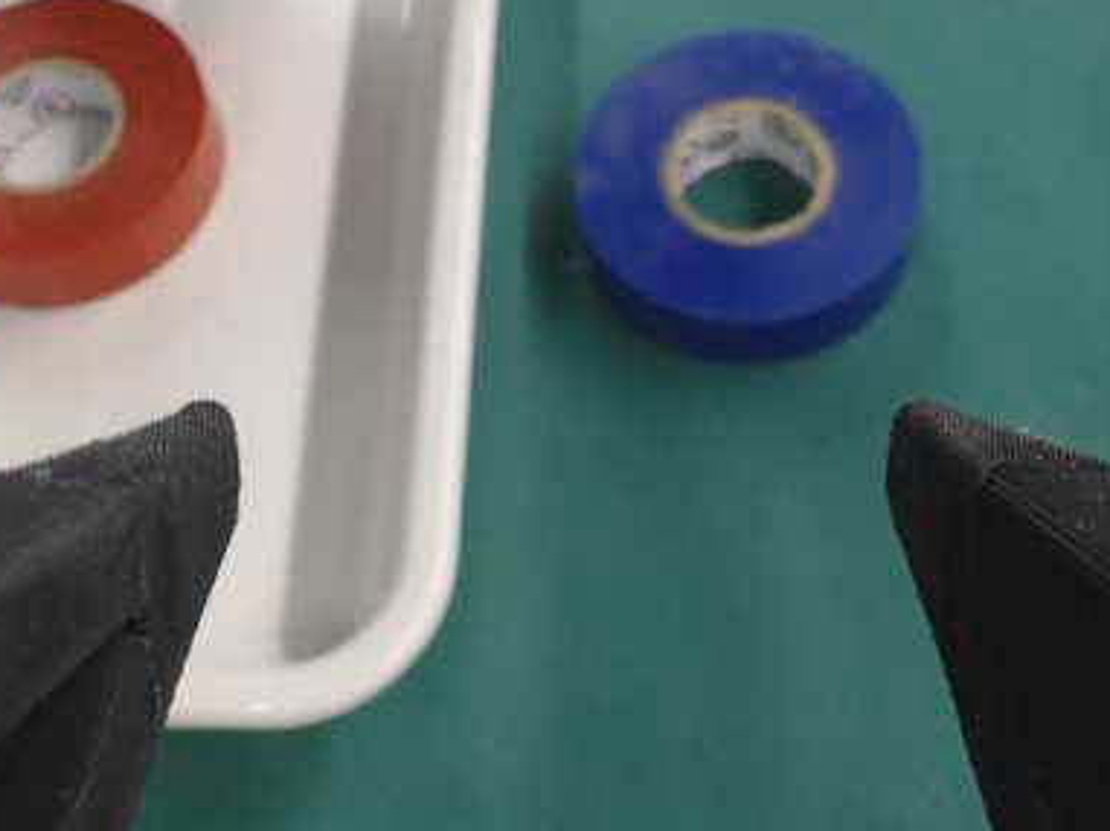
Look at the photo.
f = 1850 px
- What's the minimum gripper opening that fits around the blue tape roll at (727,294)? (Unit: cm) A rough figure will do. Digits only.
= 7
